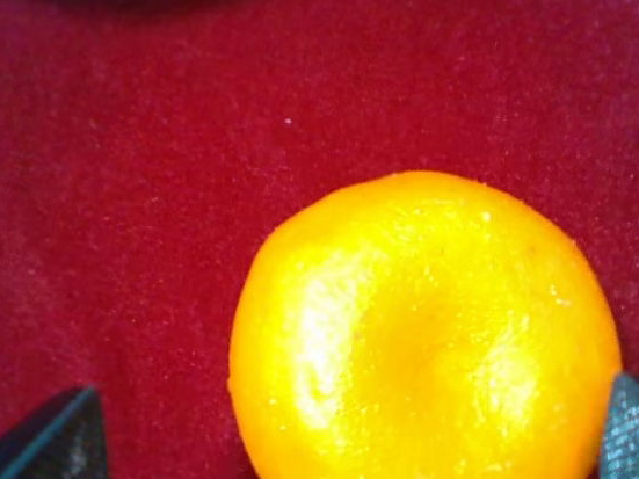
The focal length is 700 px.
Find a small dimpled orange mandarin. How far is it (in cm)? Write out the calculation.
Pixel: (426, 355)
Opposite edges: (230, 350), (618, 350)
Span in pixels = 618 - 230 = 388 px
True span: about 6.9 cm
Distance = focal length * true span / span in pixels = 700 * 6.9 / 388 = 12.4 cm
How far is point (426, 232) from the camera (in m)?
0.12
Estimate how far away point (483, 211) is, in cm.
12.3
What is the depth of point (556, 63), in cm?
18.0
